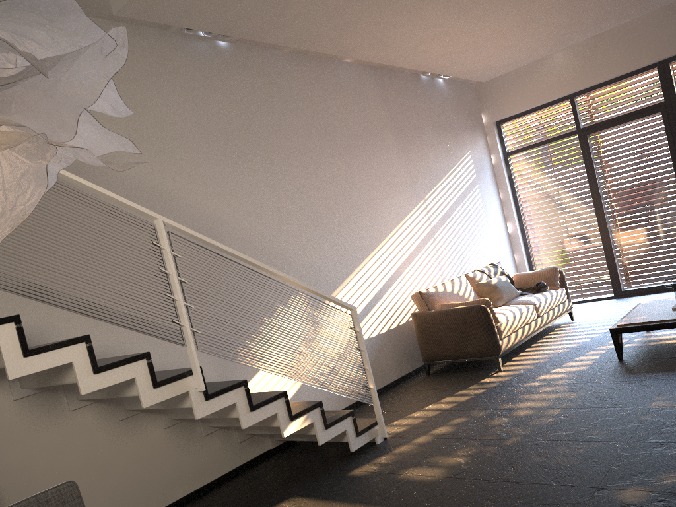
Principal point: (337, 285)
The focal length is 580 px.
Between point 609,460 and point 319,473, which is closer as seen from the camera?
point 609,460

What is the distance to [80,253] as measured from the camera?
289cm

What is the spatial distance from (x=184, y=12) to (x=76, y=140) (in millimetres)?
3635

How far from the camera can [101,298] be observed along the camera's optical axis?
294cm

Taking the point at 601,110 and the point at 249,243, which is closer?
the point at 249,243

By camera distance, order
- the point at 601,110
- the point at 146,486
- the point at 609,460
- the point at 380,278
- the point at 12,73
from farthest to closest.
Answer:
the point at 601,110, the point at 380,278, the point at 146,486, the point at 609,460, the point at 12,73

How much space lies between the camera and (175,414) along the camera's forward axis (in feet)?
13.4

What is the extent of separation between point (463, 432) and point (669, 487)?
1607 millimetres

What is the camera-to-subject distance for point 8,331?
8.67ft

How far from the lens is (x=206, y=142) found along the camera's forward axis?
481 cm

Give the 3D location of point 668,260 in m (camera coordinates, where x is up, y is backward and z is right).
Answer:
(0.33, -7.75, 4.38)

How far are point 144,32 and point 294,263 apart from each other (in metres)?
2.23

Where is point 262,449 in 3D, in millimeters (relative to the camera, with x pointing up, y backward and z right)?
(-1332, -4740, -613)

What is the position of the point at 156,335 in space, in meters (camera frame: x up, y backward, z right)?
(-0.27, -3.13, -0.97)

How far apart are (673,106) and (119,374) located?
24.2ft

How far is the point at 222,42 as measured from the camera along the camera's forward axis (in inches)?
201

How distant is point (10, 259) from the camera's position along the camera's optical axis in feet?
8.68

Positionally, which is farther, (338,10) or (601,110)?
(601,110)

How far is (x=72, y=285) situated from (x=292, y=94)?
3502 millimetres

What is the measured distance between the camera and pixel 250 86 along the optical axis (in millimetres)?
5286

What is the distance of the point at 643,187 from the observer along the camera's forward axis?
778 centimetres

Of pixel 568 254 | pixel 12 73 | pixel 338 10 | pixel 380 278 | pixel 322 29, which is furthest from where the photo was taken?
pixel 568 254

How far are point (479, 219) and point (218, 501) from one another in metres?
5.60
